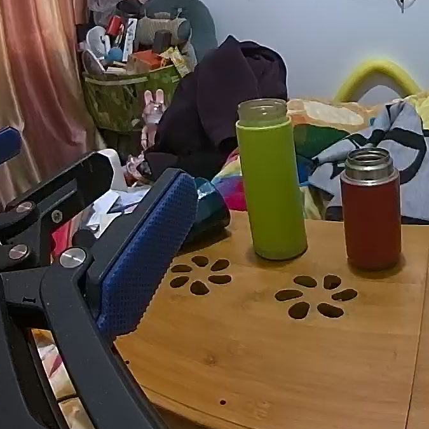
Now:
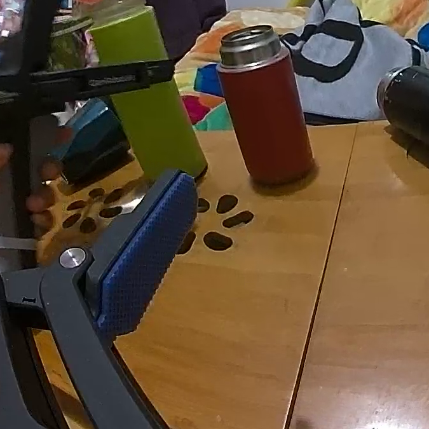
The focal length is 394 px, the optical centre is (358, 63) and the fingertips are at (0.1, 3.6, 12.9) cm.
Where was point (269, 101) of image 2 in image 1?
[378, 209]
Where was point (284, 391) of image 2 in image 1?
[400, 412]
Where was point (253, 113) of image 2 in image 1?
[363, 216]
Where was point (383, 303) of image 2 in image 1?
out of view
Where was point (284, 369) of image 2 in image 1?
[398, 397]
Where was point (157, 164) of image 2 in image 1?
[269, 245]
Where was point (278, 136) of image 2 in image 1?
[380, 235]
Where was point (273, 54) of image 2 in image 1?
[388, 174]
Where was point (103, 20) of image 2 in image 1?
[249, 123]
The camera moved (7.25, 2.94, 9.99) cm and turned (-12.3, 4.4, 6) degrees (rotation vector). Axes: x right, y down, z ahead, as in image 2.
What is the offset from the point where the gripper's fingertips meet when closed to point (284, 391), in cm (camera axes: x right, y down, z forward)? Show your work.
In image 1: (400, 412)
Lens distortion: too large to triangulate
Depth by eye: about 14.3 cm
Right of the camera: about -3.7 cm
Down from the camera: about 16.4 cm
From the fingertips = (right, down, depth) - fingertips = (-3.7, 16.4, 14.3) - (0.1, 3.6, 12.9) = (-3.8, 12.8, 1.4) cm
Between the fingers? no
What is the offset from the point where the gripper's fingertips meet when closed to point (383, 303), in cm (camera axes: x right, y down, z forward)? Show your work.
In image 1: out of view, so can't triangulate
Depth by eye: about 19.6 cm
Right of the camera: about 1.4 cm
Down from the camera: about 13.8 cm
From the fingertips = (right, down, depth) - fingertips = (1.4, 13.8, 19.6) - (0.1, 3.6, 12.9) = (1.3, 10.2, 6.7) cm
Between the fingers? no
